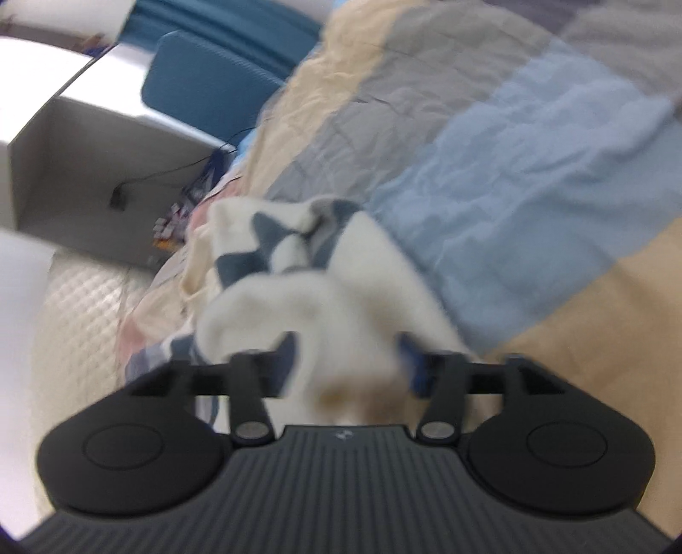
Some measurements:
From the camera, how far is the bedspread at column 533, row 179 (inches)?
I'd estimate 6.3 in.
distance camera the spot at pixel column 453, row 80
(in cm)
Depth: 22.4 cm.
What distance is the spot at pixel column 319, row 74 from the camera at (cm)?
Estimated at 42.5 cm.
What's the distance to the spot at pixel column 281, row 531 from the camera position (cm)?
It's roughly 3.3 cm from the lens.
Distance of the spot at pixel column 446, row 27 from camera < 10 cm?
no
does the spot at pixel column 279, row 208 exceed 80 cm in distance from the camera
no
